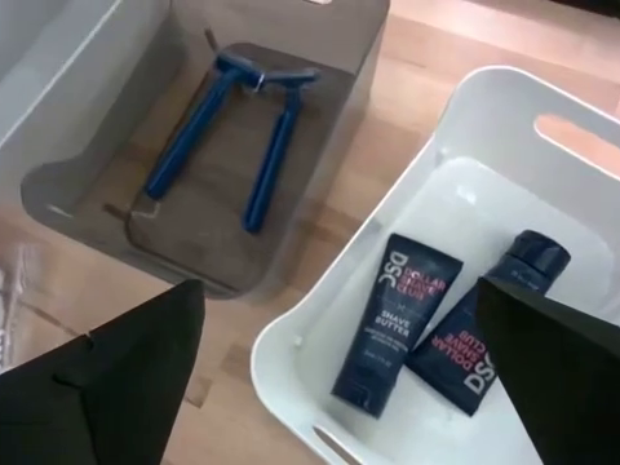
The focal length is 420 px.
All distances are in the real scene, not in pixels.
The estimated distance from the point at [439, 264] to the point at [125, 93] is 232 millimetres.
The estimated distance from the point at [189, 234] to the point at [258, 91] is 113 millimetres.
The estimated distance from the point at [268, 175] to the point at [415, 103] is 115 millimetres.
The distance between the lens and the point at [415, 103] is 295 millimetres.
From the viewpoint of this photo, the point at [239, 399] is 248 millimetres away.
Seen from the camera, the point at [125, 93] lies at a depth of 282 millimetres.
